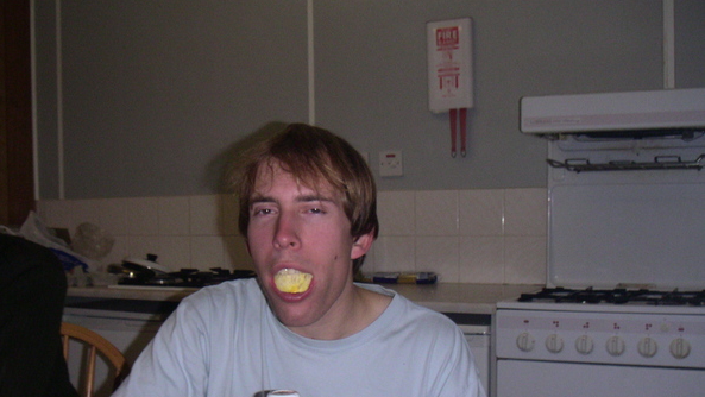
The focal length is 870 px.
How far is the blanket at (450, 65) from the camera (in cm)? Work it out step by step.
Opposite edges: (448, 20), (450, 110)
Physical span ≈ 29.6 cm
Apparent span = √((450 − 448)² + (110 − 20)²) = 90 px
Distance = focal length × physical span / apparent span = 870 × 29.6 / 90 = 286.1 cm
